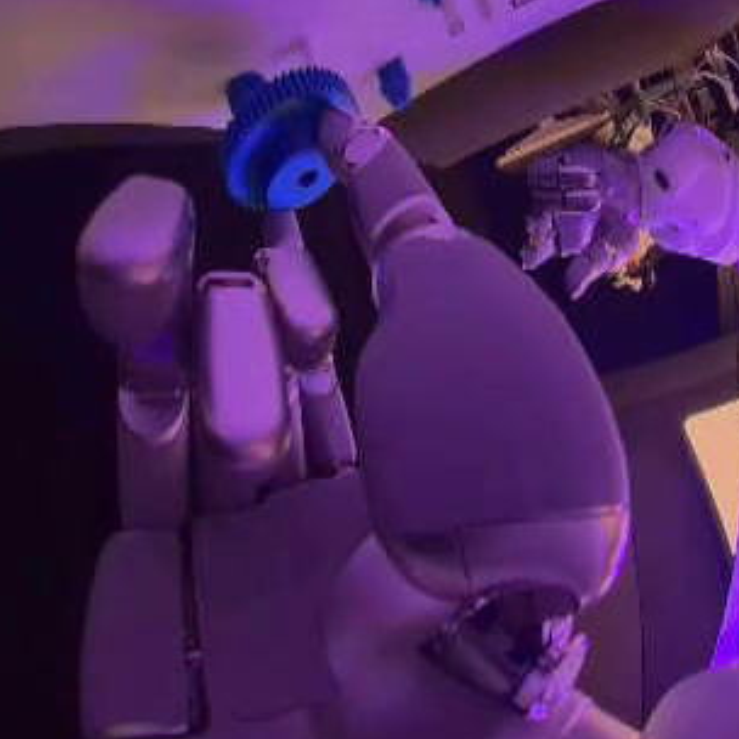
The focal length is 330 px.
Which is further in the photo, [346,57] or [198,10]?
[346,57]

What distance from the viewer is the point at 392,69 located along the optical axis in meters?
0.166

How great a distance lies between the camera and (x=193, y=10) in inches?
2.98

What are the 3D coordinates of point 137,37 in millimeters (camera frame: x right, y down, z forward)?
(-87, -93, 73)

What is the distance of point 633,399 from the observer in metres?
2.474

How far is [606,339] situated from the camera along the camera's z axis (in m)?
2.457

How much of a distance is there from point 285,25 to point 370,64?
0.076m

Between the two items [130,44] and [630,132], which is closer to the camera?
[130,44]

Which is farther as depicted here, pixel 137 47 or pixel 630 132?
pixel 630 132

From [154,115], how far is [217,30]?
58 mm

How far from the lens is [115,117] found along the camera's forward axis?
10.6 centimetres

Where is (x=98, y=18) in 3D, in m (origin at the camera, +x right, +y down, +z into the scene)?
(-0.091, -0.087, 0.056)

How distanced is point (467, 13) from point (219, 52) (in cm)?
14.2

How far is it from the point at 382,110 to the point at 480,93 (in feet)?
0.391

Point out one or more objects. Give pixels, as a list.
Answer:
- gear (280, 139)

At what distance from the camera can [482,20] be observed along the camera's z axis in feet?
0.473

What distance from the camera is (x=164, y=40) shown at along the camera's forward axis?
0.267 feet

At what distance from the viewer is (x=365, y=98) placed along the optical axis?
0.671 ft
